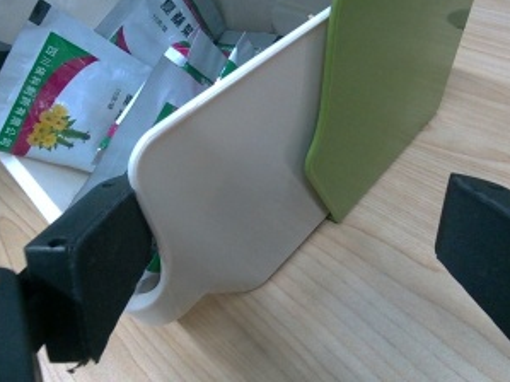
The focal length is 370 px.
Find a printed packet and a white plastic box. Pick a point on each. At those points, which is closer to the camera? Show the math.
Printed packet: pixel (70, 79), depth ≈ 17.0 cm
White plastic box: pixel (234, 208), depth ≈ 11.0 cm
Depths: 11.0 < 17.0
Answer: white plastic box
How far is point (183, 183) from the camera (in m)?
0.09
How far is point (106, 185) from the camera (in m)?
0.08
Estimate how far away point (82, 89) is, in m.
0.17
